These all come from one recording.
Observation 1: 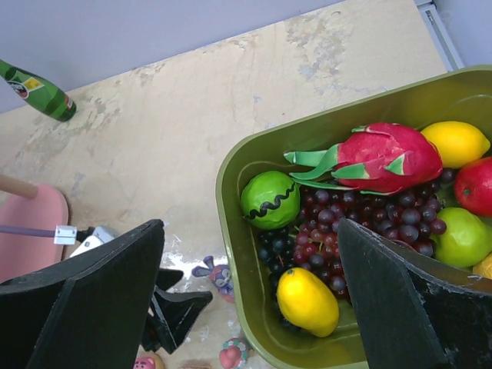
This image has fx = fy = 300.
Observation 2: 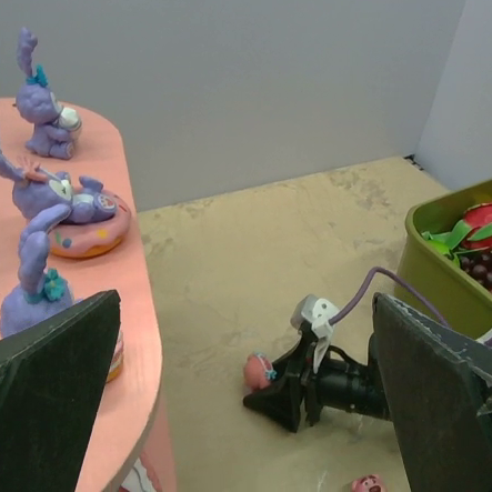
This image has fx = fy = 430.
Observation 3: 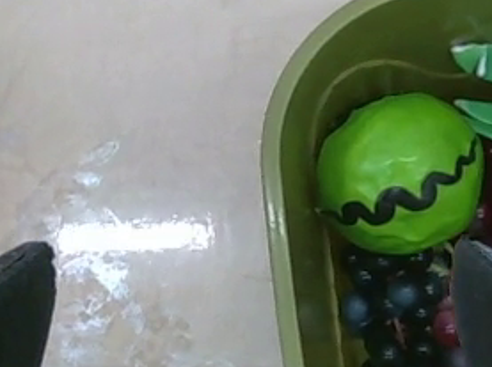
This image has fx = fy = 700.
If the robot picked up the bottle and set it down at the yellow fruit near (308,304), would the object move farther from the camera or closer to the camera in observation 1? closer
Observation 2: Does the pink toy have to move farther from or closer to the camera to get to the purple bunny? closer
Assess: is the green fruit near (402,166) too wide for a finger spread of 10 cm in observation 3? No
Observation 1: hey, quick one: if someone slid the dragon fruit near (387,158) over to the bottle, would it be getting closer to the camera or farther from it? farther
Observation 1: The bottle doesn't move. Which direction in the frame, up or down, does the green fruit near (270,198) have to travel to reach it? up
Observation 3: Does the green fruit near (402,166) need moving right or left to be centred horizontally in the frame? left
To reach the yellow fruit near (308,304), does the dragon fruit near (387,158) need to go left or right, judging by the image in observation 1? left
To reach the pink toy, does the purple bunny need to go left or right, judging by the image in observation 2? right
